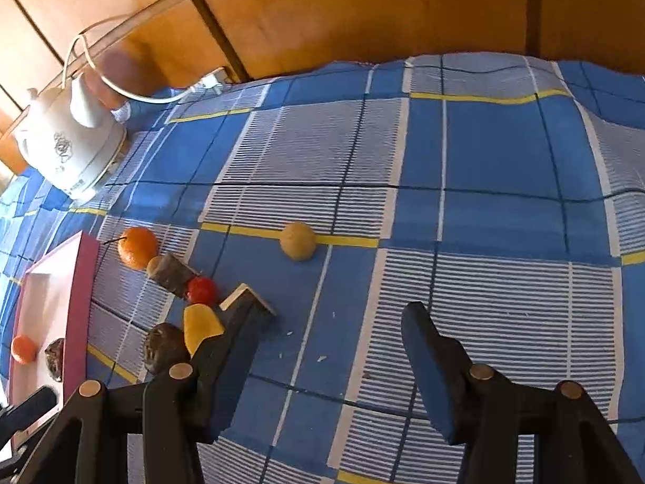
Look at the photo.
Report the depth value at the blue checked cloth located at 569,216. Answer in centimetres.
18.6cm

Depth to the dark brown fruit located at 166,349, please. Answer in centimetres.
20.3cm

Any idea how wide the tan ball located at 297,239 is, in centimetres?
2.6cm

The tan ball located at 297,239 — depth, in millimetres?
229mm

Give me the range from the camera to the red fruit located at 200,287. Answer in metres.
0.227m

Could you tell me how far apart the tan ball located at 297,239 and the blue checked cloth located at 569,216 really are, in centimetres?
20.0cm

